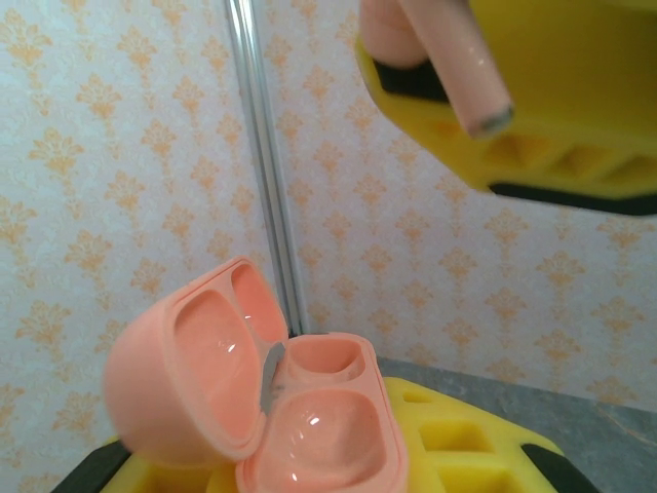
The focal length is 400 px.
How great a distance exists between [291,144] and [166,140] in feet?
0.73

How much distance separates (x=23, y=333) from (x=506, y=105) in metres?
0.55

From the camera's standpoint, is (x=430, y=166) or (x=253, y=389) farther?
(x=430, y=166)

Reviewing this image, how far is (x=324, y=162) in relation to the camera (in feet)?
2.31

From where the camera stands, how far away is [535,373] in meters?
0.63

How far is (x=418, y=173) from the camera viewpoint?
24.64 inches

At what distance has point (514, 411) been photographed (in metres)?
0.53

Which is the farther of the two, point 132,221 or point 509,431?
point 132,221

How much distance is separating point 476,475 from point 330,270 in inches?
28.27

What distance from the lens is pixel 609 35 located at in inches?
2.50

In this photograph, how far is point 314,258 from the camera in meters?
0.79

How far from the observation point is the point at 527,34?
2.44 inches

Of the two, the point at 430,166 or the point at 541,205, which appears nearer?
the point at 541,205

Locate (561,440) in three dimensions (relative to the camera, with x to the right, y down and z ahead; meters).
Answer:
(0.285, 0.231, 0.480)

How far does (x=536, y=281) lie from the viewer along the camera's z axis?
0.58 meters

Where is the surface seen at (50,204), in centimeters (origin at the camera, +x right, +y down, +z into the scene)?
(-31.8, -5.0, 46.7)

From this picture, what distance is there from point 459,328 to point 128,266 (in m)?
0.52
